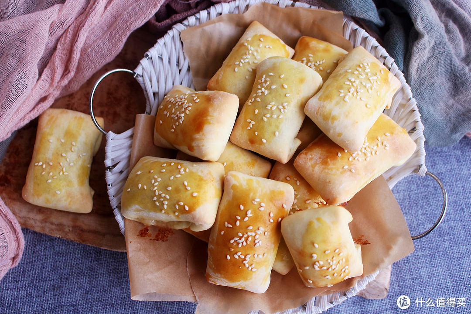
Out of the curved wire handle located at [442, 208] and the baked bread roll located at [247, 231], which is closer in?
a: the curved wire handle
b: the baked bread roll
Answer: b: the baked bread roll
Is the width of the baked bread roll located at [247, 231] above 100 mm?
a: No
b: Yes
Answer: a: No
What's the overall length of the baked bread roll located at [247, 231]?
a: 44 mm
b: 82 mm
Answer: b: 82 mm
